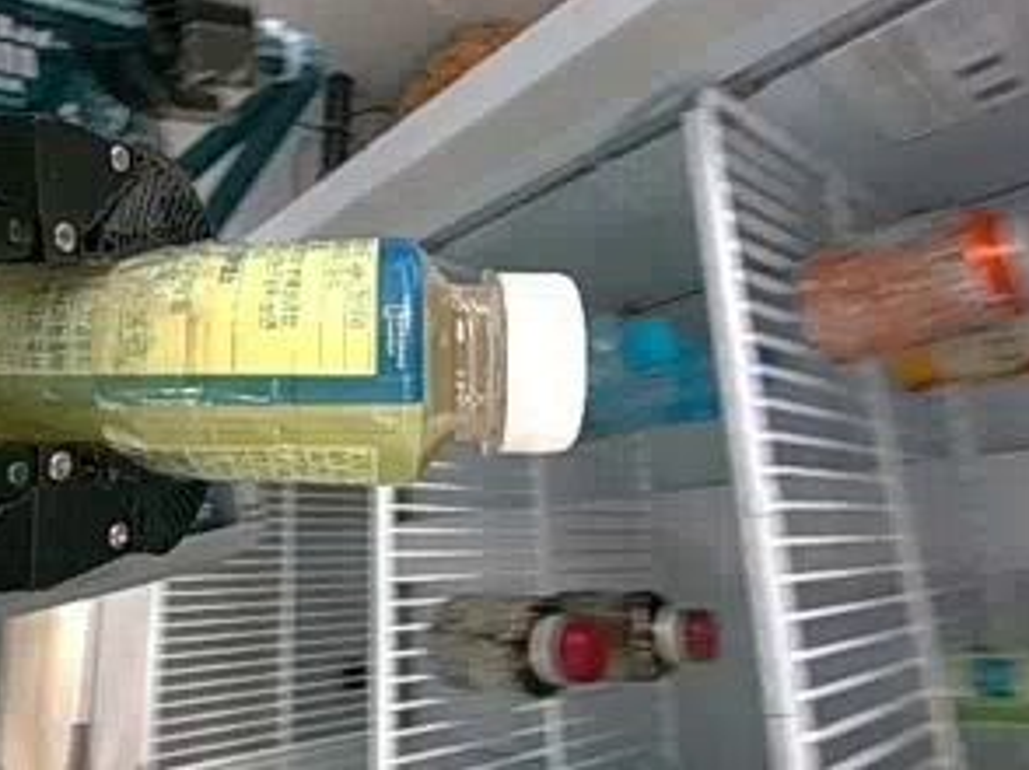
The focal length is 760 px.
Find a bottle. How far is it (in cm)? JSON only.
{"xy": [257, 362], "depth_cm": 14.0}
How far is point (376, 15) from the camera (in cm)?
143.7
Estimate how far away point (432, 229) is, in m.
0.603
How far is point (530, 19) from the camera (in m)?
1.451
